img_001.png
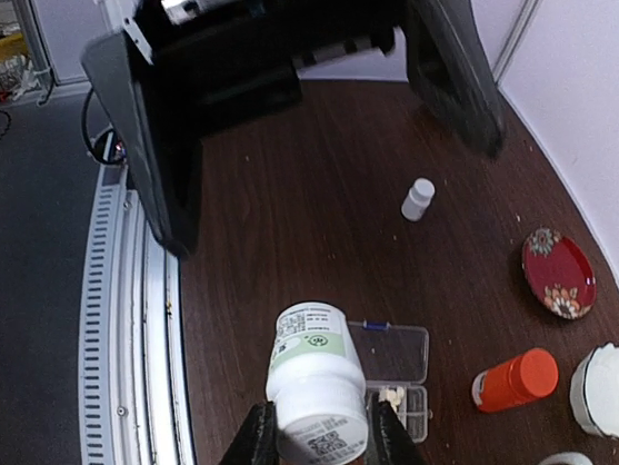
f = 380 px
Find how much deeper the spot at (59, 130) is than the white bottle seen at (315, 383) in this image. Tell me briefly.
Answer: Around 0.453 m deeper.
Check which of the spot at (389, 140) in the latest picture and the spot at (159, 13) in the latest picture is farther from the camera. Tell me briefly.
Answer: The spot at (389, 140) in the latest picture is further away.
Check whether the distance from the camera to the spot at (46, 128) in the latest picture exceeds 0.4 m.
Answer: Yes.
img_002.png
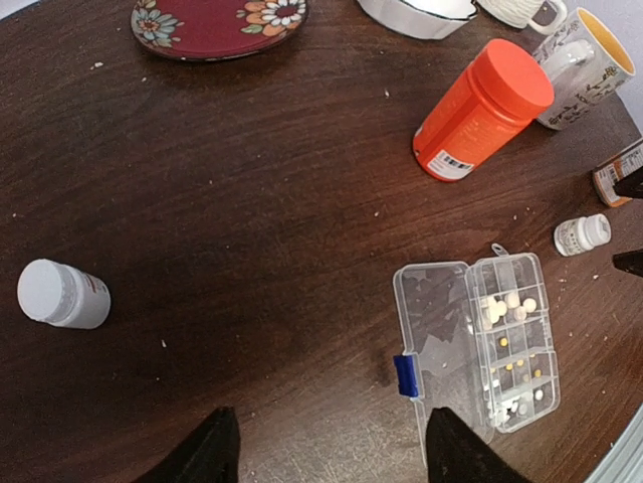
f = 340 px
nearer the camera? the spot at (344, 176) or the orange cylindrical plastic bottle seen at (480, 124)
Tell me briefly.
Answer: That would be the orange cylindrical plastic bottle seen at (480, 124).
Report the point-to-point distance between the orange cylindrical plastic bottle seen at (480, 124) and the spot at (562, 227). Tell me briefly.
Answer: Around 0.151 m.
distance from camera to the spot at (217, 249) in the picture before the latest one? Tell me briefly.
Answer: About 0.468 m from the camera.
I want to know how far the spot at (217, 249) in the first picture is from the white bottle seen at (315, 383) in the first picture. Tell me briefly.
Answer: Looks like 0.398 m.
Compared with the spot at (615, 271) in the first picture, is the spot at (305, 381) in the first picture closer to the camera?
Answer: Yes.
